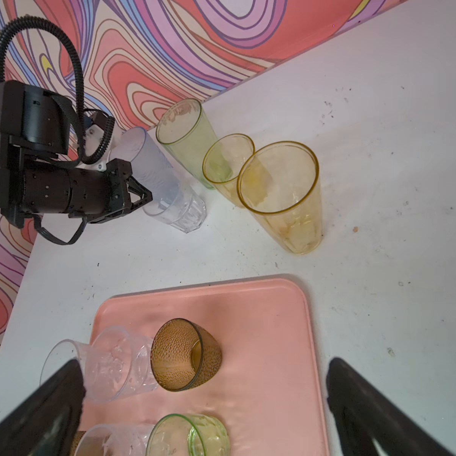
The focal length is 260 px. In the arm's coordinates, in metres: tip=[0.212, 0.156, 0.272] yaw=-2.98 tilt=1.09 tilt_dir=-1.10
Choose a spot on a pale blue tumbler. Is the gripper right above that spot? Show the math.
Pale blue tumbler: at (149, 163)
Where the gripper would land: (312, 383)
Gap right in the image ≈ -0.175 m
Gap up in the image ≈ 0.298 m
Image right, in the arm's axes = (cos(yaw), sin(yaw)) = (cos(-2.98), sin(-2.98)) = (-0.987, -0.161)
Image up, in the arm's axes = (-sin(yaw), cos(yaw)) = (0.161, -0.987)
Move = gap right × image right + gap up × image up = -0.175 × (-0.987, -0.161) + 0.298 × (0.161, -0.987) = (0.221, -0.266) m
Goal = tip + move = (0.212, 0.156) + (0.221, -0.266) = (0.433, -0.110) m
Distance to move = √(0.221² + (-0.266)²) = 0.346 m
Lined up (within 0.02 m)? 0.346 ≥ 0.02, so no
